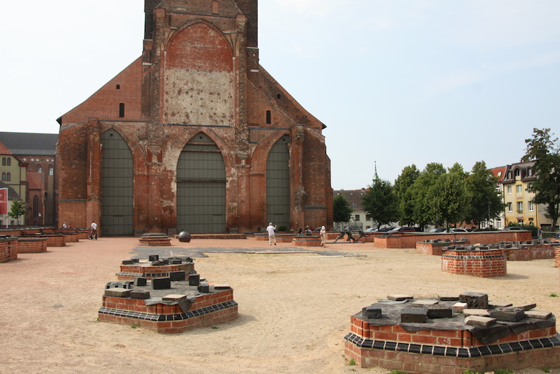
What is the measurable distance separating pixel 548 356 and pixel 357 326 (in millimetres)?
1950

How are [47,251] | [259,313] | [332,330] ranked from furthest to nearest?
[47,251], [259,313], [332,330]

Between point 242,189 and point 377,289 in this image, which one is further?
point 242,189

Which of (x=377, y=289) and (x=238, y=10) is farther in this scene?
(x=238, y=10)

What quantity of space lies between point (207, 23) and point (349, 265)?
98.7 feet

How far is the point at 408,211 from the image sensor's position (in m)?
62.8

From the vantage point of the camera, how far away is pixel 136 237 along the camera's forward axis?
35907mm

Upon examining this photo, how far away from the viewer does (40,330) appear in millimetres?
6373

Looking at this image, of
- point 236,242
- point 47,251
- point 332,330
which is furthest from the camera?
point 236,242

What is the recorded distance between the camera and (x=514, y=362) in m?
4.83

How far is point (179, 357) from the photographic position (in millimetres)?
5492

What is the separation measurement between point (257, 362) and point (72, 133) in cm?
3515

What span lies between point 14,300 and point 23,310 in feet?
3.08

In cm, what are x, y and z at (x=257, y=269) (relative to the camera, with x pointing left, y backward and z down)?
(65, -1422, 243)

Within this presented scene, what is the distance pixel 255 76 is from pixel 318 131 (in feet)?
23.5

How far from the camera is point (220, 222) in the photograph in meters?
38.5

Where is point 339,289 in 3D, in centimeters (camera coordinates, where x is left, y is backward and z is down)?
(-125, -1021, 217)

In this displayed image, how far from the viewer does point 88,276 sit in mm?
11955

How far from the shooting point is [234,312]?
753 centimetres

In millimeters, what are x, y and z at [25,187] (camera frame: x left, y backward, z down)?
(41122, -77890, -1)

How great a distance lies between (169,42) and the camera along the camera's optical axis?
38546mm

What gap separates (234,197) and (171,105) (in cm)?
884

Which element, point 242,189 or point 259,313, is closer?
point 259,313
